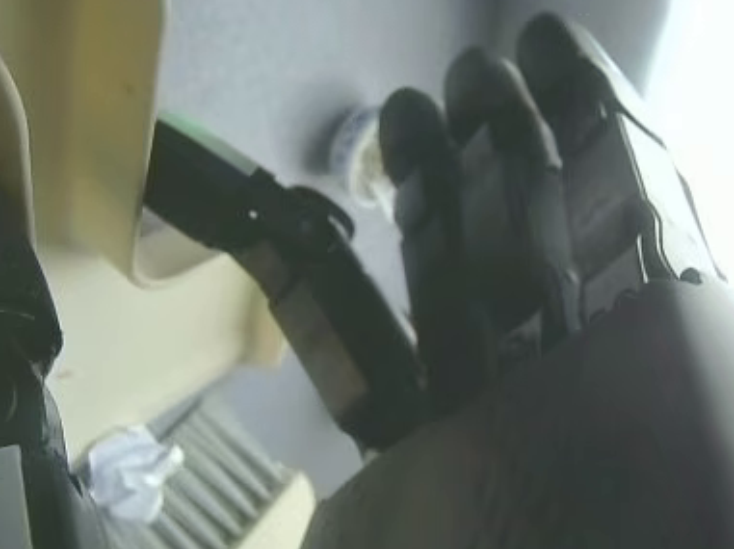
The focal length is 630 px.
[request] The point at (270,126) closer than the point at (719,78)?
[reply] yes
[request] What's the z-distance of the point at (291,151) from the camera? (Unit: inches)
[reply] 9.9 inches
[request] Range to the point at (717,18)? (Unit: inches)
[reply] 10.7 inches
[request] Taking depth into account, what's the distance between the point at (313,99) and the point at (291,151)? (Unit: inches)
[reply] 0.8 inches
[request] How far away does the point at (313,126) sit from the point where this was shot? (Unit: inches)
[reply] 10.1 inches
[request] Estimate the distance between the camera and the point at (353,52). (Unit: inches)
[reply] 10.1 inches
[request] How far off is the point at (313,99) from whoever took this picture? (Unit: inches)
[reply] 9.9 inches
